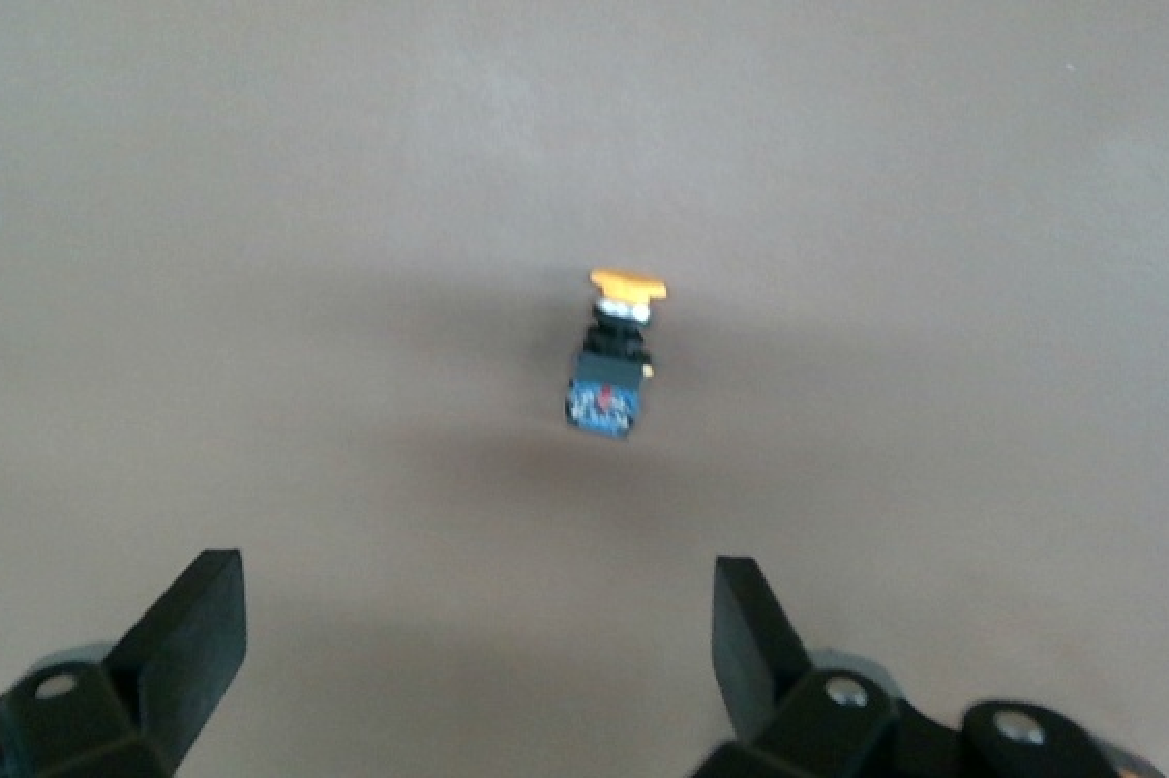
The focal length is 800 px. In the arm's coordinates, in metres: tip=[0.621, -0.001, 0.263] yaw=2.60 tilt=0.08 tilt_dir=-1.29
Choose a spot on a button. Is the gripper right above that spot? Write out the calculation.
Button: pixel (613, 356)
Spot straight below the gripper: (543, 365)
Offset right in the image ≈ 0.037 m
Offset up in the image ≈ 0.008 m
Image right, in the arm's axes = (cos(yaw), sin(yaw)) = (cos(2.60), sin(2.60)) = (-0.857, 0.516)
Image up, in the arm's axes = (-sin(yaw), cos(yaw)) = (-0.516, -0.857)
Move = offset right × image right + offset up × image up = 0.037 × (-0.857, 0.516) + 0.008 × (-0.516, -0.857) = (-0.036, 0.012) m
Goal = tip + move = (0.621, -0.001) + (-0.036, 0.012) = (0.585, 0.011) m
Distance to move = √((-0.036)² + 0.012²) = 0.038 m
Lined up (within 0.02 m)? 0.038 ≥ 0.02, so no
